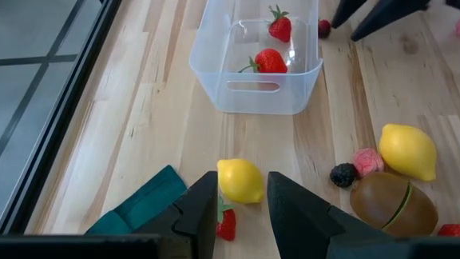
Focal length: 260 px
Gripper direction (vertical, image) to get closer to the green cloth at (162, 189): down.
Relative to the green cloth at (162, 189), the yellow toy lemon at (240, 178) is on the right in the image.
